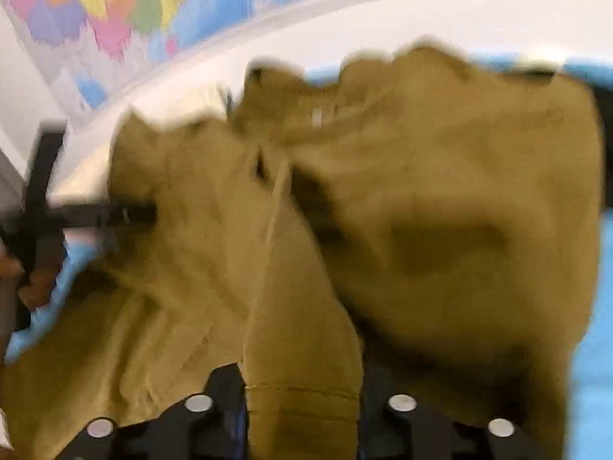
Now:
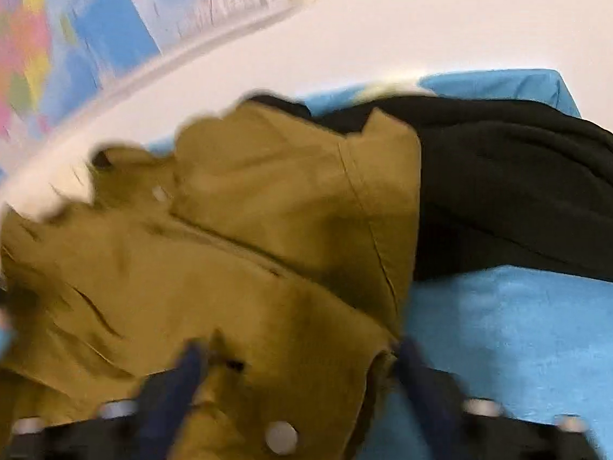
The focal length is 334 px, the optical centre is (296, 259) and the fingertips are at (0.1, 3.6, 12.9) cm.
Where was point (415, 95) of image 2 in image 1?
[564, 75]
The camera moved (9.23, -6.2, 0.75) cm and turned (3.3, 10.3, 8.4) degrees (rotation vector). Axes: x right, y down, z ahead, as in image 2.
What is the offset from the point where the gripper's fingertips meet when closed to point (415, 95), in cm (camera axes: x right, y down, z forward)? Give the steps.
In image 1: (564, 75)
Lens distortion: too large to triangulate
Estimated depth ≈ 23.6 cm
Right of the camera ≈ 9.7 cm
Down from the camera ≈ -13.4 cm
Offset = (right, down, depth) − fingertips = (9.7, -13.4, 23.6) − (0.1, 3.6, 12.9) = (9.6, -17.0, 10.7) cm
Between the fingers? no
